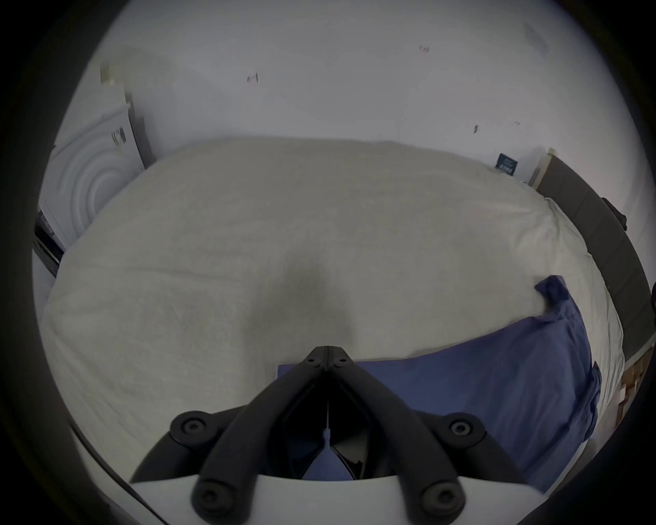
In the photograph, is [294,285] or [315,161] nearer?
[294,285]

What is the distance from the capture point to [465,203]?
36.7 cm

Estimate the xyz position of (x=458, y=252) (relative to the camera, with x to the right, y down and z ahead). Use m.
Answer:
(0.204, -0.017, 0.261)

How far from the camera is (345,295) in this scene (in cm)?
20.5

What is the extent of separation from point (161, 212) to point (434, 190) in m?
0.593

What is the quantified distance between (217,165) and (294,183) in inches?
10.39

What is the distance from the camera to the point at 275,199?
0.316 metres

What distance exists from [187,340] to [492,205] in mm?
677

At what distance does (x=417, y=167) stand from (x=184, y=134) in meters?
0.986

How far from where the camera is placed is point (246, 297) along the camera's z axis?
19.4 centimetres

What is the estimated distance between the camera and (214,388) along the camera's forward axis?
13.2 cm

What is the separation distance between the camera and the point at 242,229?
10.25 inches

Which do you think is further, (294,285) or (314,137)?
(314,137)

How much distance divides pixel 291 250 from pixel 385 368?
0.566ft

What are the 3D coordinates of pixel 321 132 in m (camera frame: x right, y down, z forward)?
(-0.028, -0.532, 0.672)

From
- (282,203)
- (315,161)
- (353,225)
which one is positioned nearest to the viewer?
(353,225)

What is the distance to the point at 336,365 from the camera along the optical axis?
0.084m

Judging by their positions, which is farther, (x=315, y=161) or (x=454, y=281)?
(x=315, y=161)

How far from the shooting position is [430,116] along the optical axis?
1.911ft

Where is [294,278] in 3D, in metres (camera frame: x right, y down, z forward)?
(-0.038, 0.017, 0.215)

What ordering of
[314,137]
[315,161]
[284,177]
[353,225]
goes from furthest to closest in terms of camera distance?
[314,137] → [315,161] → [284,177] → [353,225]

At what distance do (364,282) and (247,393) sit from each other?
167 millimetres

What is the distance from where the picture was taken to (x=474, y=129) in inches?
22.88
